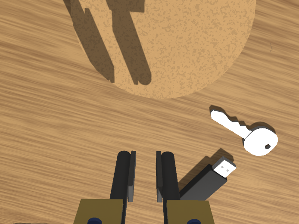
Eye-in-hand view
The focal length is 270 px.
Q1. From the camera, how far is the key seen at (250, 136)?
A1. 18.2 cm

Q2. Is the coaster seen at (162, 40) more distant from the camera than 30 cm?
A2. No

Q3. what depth is pixel (285, 62) at
A3. 16.1 cm

Q4. Which is closer to the camera if you compare the USB stick seen at (207, 181) and pixel (0, 68)?
A4. Pixel (0, 68)

Q5. Give the depth of pixel (112, 123) relative to the camera.
A5. 18.5 cm

